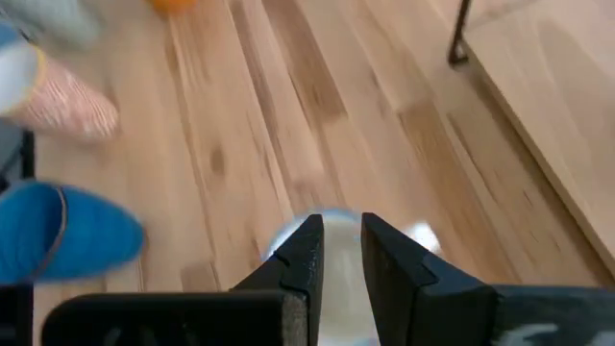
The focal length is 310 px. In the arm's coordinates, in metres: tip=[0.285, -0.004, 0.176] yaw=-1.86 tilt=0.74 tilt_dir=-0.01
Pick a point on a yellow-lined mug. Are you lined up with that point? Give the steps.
Yellow-lined mug: pixel (50, 102)
Where the gripper would land if lowered straight down: (376, 262)
Offset right in the image ≈ -0.310 m
Offset up in the image ≈ 0.155 m
Image right, in the arm's axes = (cos(yaw), sin(yaw)) = (cos(-1.86), sin(-1.86)) = (-0.285, -0.958)
Image up, in the arm's axes = (-sin(yaw), cos(yaw)) = (0.958, -0.285)
Move = offset right * image right + offset up * image up = -0.310 * (-0.285, -0.958) + 0.155 * (0.958, -0.285) = (0.237, 0.253) m
Target = tip + move = (0.285, -0.004) + (0.237, 0.253) = (0.522, 0.249) m
Length of the move = sqrt(0.237^2 + 0.253^2) = 0.347 m
Lined up (within 0.02 m)? 0.347 >= 0.02, so no
